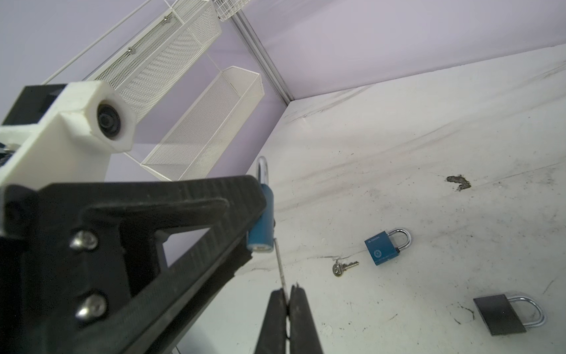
Of the point at (235, 206) and the point at (167, 128), the camera is closer to the point at (235, 206).
The nearer to the camera, of the point at (478, 292) and the point at (198, 141), is the point at (478, 292).
The point at (541, 92) has a depth from the camera of 333 mm.
